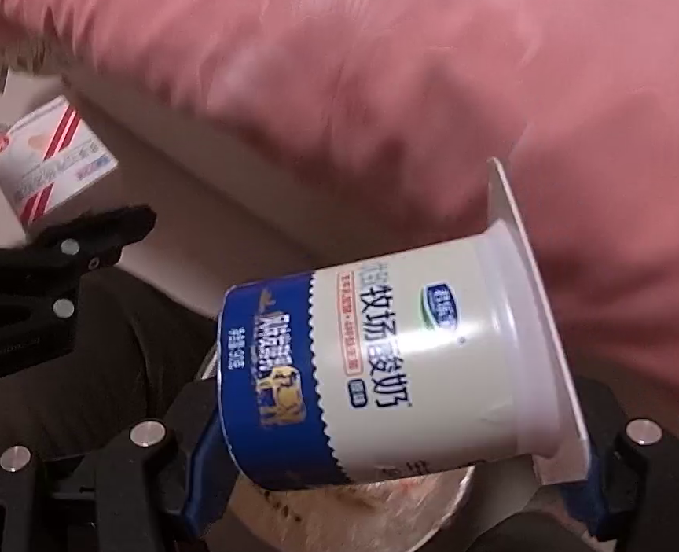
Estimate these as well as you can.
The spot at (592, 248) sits 155 mm from the camera.
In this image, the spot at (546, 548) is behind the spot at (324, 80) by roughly 175 mm.
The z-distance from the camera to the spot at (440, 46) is 160 mm.
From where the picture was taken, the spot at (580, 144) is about 145 mm away.
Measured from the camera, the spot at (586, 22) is 146 mm away.
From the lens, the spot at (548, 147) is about 150 mm away.
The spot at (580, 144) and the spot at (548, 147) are 11 mm apart.
